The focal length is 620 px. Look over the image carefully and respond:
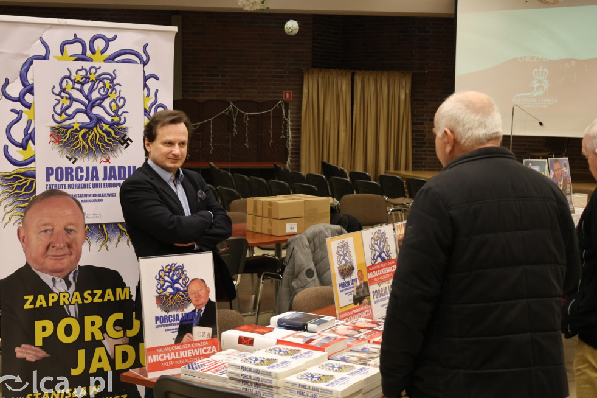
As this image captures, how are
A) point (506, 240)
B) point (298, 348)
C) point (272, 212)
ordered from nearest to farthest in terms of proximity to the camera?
point (506, 240), point (298, 348), point (272, 212)

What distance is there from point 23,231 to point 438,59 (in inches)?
435

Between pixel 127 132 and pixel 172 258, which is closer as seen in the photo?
pixel 172 258

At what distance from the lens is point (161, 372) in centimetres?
226

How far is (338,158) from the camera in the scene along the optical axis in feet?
41.1

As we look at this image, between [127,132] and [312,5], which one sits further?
[312,5]

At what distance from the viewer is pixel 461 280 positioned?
1.65 meters

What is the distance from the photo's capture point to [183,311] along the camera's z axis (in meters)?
2.34

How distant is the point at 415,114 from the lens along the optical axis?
1288 cm

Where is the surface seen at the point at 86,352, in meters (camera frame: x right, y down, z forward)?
(-1.06, 0.77, 3.08)

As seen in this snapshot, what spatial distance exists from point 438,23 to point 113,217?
10967 mm

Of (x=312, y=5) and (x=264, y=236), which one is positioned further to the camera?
(x=312, y=5)

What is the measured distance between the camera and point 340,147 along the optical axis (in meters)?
12.5

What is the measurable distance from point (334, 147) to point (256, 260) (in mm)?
7394

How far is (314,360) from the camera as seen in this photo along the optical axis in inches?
81.4

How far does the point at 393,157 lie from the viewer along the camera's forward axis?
12749 mm

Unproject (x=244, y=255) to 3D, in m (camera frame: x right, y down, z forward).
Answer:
(-0.40, 0.42, 4.61)

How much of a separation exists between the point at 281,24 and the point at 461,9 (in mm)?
4342

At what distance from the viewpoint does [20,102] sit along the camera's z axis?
2.88 meters

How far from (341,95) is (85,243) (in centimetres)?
989

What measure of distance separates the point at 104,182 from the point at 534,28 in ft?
24.5

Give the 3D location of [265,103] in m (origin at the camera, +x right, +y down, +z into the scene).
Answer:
(-0.65, -1.90, 12.29)

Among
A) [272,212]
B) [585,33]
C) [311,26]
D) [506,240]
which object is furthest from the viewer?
[311,26]
